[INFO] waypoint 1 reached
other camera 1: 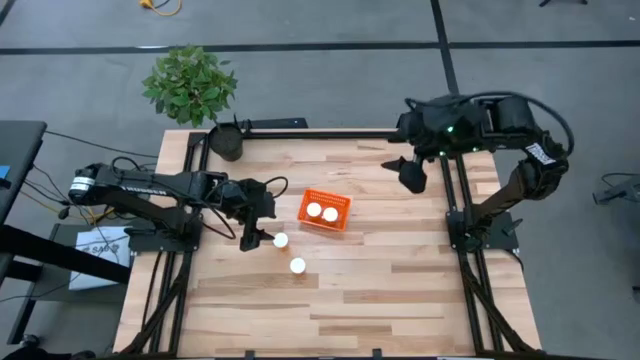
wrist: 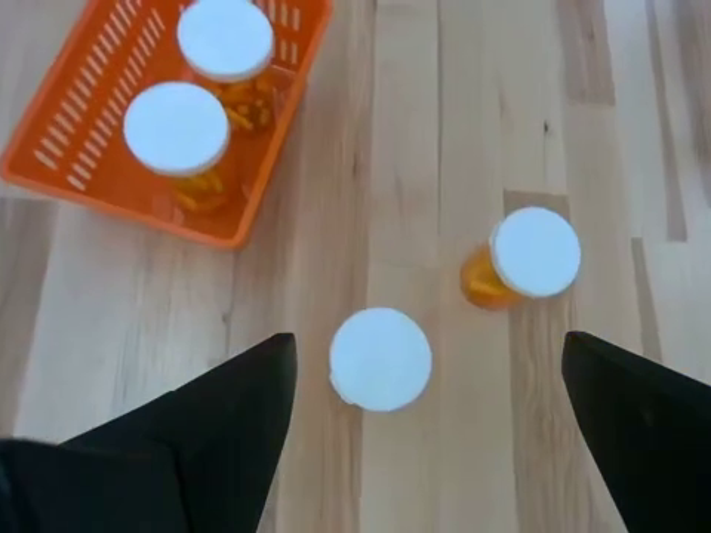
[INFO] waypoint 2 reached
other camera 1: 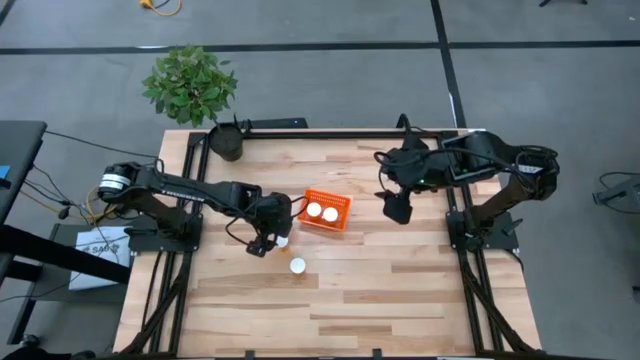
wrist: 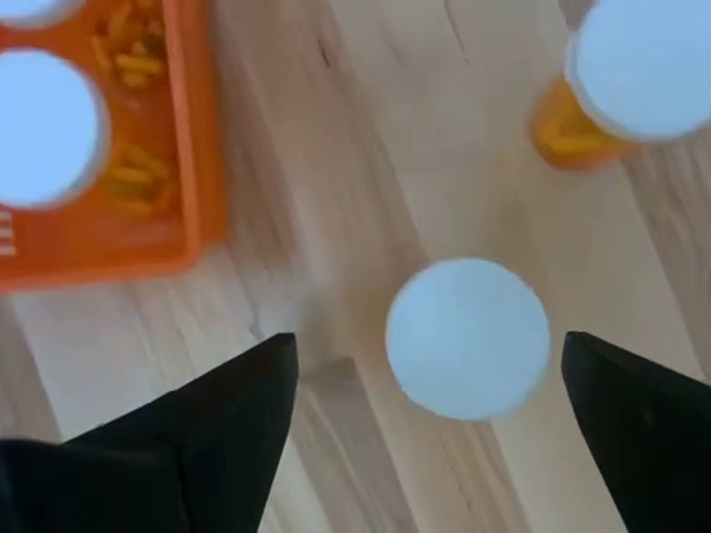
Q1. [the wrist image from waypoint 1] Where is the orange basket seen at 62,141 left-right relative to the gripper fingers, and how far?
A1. left by 175 millimeters

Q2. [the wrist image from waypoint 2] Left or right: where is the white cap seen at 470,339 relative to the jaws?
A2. right

